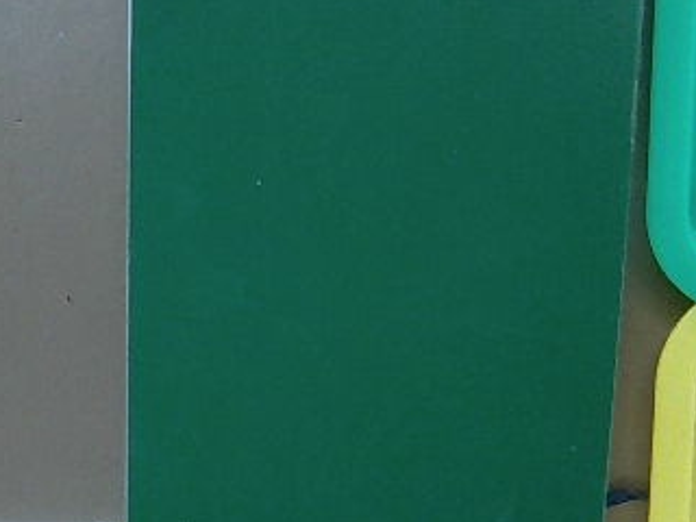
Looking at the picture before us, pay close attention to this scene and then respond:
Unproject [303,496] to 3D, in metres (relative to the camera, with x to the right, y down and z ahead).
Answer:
(-0.014, 0.073, 0.309)

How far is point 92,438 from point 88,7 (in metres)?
0.159

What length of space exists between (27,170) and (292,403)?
0.138 m

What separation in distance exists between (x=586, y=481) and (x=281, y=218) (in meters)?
0.124

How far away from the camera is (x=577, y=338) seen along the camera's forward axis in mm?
311

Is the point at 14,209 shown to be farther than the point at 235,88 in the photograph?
Yes

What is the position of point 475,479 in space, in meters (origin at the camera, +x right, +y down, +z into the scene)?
(0.039, 0.067, 0.313)

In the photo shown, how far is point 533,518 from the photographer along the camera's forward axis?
1.037 feet

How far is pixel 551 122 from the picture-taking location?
0.996 ft

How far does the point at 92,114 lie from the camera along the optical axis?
1.182 ft

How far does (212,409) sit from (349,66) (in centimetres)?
11.0

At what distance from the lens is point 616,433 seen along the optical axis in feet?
1.274

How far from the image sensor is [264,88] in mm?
294

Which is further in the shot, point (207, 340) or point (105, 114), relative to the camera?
point (105, 114)

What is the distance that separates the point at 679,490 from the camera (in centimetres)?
36.4

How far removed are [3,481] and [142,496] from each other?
9.7 centimetres

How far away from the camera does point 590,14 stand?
301mm

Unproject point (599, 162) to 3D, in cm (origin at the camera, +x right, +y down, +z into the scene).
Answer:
(7.3, -2.9, 30.6)

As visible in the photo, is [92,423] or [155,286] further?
[92,423]

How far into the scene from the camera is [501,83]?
0.987 ft

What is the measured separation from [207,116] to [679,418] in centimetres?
19.6
